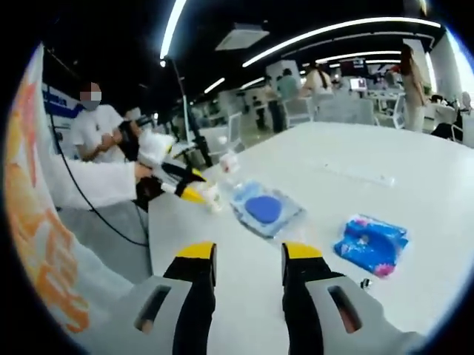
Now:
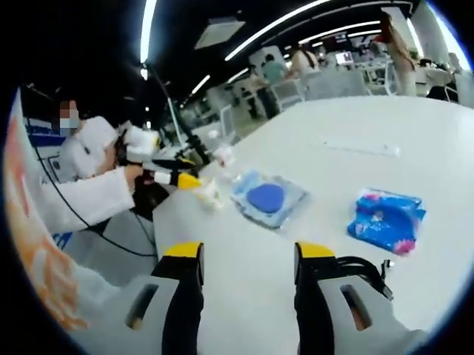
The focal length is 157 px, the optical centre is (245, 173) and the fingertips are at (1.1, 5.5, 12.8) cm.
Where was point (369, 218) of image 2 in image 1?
[356, 240]
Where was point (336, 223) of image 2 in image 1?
[325, 240]
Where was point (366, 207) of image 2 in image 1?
[355, 230]
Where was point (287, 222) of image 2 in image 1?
[280, 233]
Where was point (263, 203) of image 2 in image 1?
[260, 212]
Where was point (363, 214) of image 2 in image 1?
[350, 236]
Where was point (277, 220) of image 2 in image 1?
[271, 230]
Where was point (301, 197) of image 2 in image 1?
[297, 213]
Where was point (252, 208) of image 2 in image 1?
[248, 216]
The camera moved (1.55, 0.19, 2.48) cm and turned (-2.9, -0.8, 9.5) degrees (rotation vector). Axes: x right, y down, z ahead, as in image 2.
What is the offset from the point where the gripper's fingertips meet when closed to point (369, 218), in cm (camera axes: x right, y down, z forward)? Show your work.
Match in image 1: (356, 240)
Lens distortion: too large to triangulate
Estimated depth: about 18.5 cm
Right of the camera: about 19.9 cm
Down from the camera: about 7.3 cm
From the fingertips = (right, down, depth) - fingertips = (19.9, 7.3, 18.5) - (1.1, 5.5, 12.8) = (18.8, 1.8, 5.7) cm
Between the fingers? no
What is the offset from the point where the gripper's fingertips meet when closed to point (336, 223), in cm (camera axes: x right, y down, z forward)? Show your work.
Match in image 1: (325, 240)
Lens distortion: too large to triangulate
Estimated depth: about 22.6 cm
Right of the camera: about 15.6 cm
Down from the camera: about 8.7 cm
From the fingertips = (right, down, depth) - fingertips = (15.6, 8.7, 22.6) - (1.1, 5.5, 12.8) = (14.5, 3.2, 9.8) cm
Between the fingers? no
